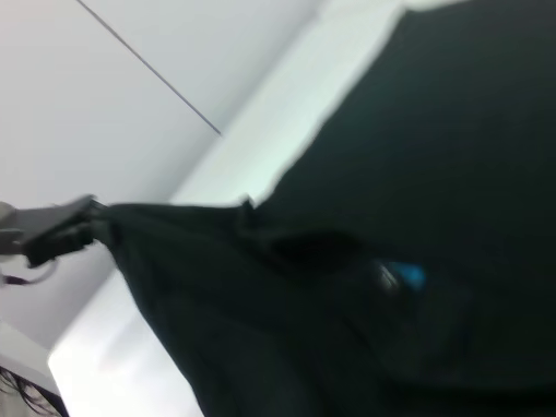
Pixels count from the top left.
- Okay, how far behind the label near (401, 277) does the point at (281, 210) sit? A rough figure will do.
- 7 inches
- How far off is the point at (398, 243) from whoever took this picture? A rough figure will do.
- 18 inches
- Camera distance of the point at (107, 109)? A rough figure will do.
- 36 inches
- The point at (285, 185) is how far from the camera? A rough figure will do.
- 25 inches
